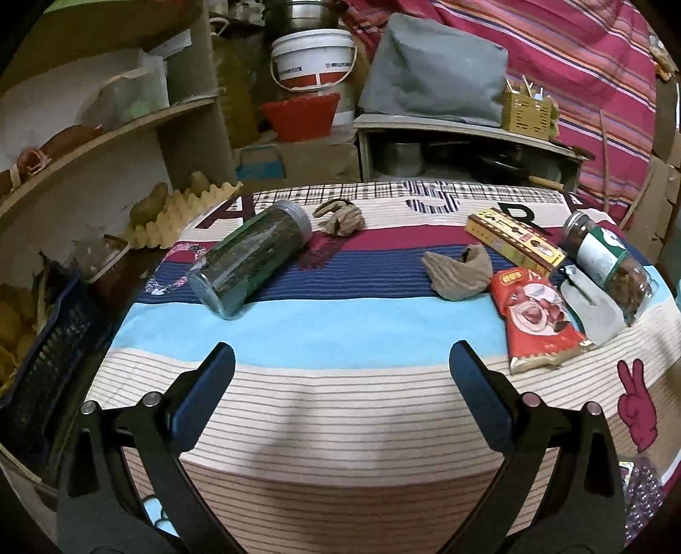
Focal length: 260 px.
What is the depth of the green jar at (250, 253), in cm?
23.9
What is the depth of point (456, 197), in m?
0.343
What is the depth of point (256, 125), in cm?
77.9
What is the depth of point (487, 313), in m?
0.196
